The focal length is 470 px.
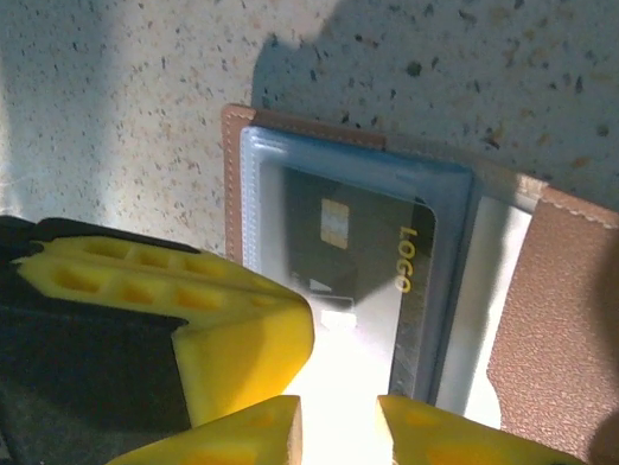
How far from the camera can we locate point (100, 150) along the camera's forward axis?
0.227 m

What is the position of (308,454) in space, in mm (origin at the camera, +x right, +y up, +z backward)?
(0, -84, -173)

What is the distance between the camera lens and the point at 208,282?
0.359ft

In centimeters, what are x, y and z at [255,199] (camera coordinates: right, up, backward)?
(-1.5, 0.9, -13.5)

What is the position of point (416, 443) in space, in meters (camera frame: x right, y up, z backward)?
(0.016, -0.032, -0.068)

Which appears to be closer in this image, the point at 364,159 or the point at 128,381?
the point at 128,381

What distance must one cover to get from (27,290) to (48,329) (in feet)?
0.035

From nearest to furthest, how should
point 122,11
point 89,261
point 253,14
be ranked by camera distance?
point 89,261 → point 253,14 → point 122,11

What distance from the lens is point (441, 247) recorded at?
10.2 cm

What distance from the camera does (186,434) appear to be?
2.86 inches

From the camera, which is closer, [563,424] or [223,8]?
[563,424]

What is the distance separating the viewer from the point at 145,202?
0.686 ft

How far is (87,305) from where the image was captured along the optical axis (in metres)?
0.086

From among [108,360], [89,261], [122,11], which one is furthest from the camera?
[122,11]

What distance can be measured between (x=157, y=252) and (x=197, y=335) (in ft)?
0.138

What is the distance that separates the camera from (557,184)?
0.090 meters

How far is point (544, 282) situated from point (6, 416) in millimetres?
106

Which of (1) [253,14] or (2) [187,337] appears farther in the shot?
(1) [253,14]

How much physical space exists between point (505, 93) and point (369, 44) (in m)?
0.036

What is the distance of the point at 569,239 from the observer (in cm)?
9.0

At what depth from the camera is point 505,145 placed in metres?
0.095

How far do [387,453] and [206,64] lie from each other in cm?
13.0

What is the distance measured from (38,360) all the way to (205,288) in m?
0.035
